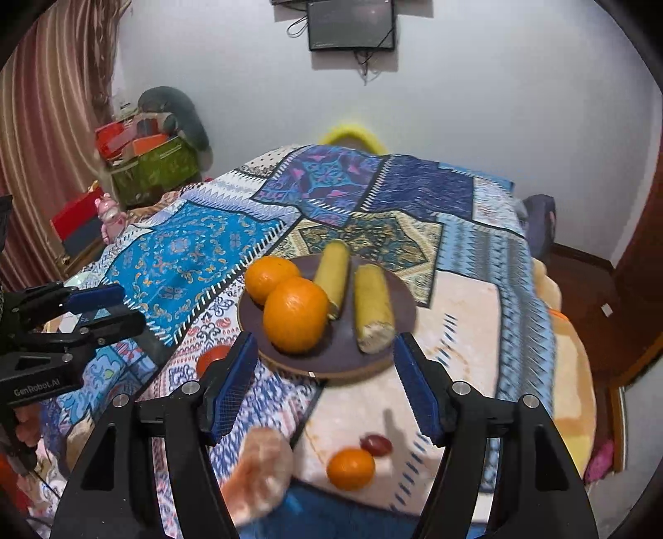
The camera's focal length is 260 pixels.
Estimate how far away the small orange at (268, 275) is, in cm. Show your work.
Actual span ≈ 5.6 cm
Edges: (248, 292), (288, 260)
Apparent span = sqrt((288 - 248)^2 + (292 - 260)^2) = 51 px
Depth = focal length * actual span / apparent span = 260 * 5.6 / 51 = 28.5 cm
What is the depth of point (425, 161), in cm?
50.8
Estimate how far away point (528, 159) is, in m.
0.910
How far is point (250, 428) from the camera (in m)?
0.190
